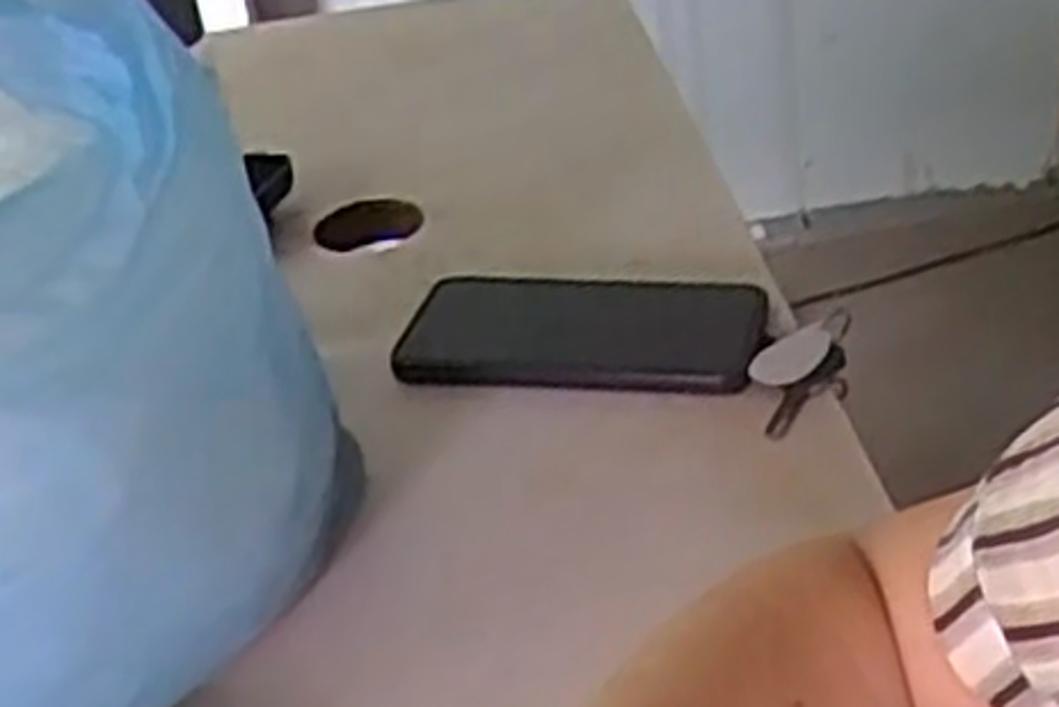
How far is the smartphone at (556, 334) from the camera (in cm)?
70.4
